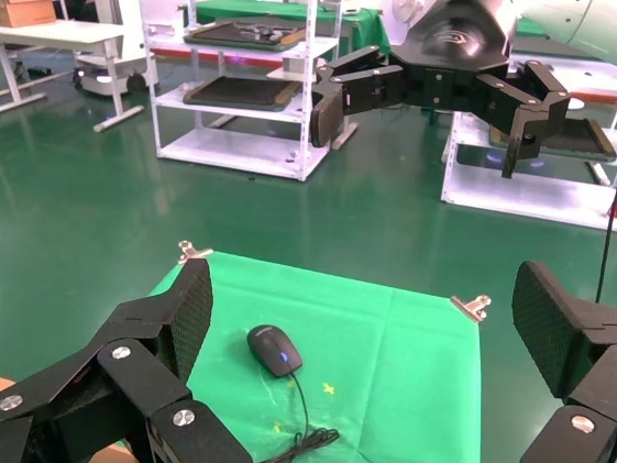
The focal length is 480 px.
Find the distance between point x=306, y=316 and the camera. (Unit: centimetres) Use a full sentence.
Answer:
In camera coordinates, point x=306, y=316 has a depth of 84.4 cm.
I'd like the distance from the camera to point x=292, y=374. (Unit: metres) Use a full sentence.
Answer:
Point x=292, y=374 sits 0.729 m from the camera.
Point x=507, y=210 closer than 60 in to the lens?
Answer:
No
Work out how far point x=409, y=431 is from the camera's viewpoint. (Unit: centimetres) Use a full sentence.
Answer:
Point x=409, y=431 sits 64.4 cm from the camera.
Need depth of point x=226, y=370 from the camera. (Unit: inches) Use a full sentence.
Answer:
In this image, the depth of point x=226, y=370 is roughly 28.9 in.
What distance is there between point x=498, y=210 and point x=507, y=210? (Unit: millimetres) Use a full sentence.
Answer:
The segment joining point x=498, y=210 and point x=507, y=210 has a length of 43 mm.
